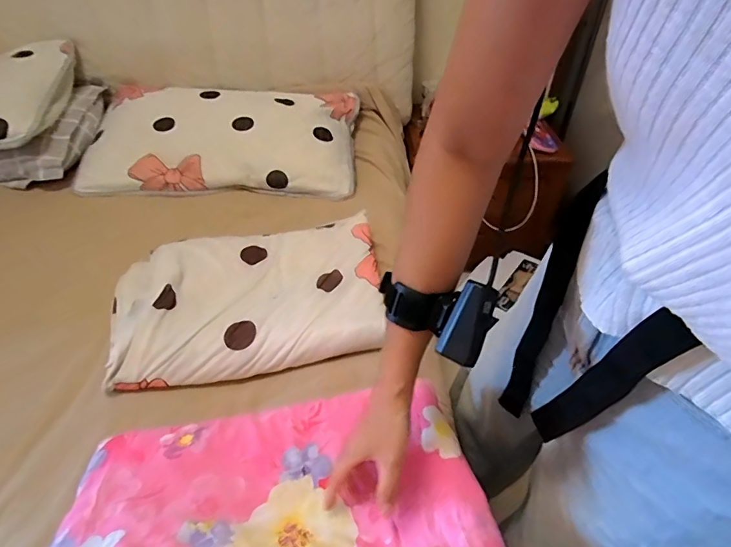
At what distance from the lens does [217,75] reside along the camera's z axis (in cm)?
131.2

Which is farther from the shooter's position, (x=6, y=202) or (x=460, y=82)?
(x=6, y=202)

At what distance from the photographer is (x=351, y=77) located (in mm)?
1325

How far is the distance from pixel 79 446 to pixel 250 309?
30.4cm

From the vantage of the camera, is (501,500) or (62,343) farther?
(62,343)

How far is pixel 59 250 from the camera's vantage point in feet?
3.829

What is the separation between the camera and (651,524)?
38.4 centimetres

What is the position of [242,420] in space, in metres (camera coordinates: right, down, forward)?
(-0.154, 0.185, 0.562)

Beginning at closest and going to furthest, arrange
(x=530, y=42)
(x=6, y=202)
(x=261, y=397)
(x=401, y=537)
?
(x=530, y=42)
(x=401, y=537)
(x=261, y=397)
(x=6, y=202)

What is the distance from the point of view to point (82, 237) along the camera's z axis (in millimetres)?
1176

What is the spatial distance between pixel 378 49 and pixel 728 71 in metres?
1.310

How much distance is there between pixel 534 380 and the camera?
1.817 feet

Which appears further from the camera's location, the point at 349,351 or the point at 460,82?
the point at 349,351

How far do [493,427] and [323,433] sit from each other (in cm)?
26.8

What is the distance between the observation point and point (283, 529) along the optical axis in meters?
0.455

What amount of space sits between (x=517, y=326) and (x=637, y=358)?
0.721ft

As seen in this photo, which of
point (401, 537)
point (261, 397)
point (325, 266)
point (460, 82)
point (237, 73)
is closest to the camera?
point (460, 82)

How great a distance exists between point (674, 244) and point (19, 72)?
4.877ft

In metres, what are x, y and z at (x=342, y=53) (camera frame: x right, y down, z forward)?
(-0.067, -0.638, 1.302)

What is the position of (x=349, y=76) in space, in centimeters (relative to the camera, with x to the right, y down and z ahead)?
(-4.7, -58.3, 132.6)

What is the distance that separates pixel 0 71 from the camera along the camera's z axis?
111.5cm

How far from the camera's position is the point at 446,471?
50.0cm

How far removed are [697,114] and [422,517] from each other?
0.425 meters
